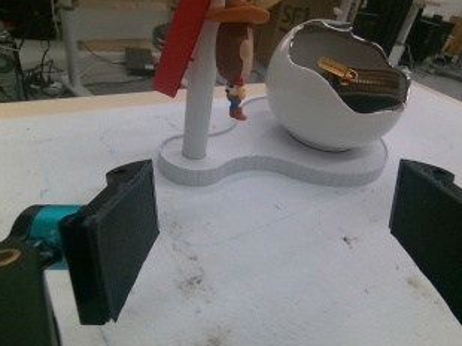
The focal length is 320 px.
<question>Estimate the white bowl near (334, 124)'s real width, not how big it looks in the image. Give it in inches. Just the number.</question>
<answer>4.8</answer>
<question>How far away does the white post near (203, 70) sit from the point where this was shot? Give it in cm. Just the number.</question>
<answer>23.0</answer>
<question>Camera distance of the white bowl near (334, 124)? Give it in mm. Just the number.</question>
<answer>281</answer>
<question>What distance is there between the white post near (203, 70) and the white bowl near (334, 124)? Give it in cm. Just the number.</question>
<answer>12.2</answer>
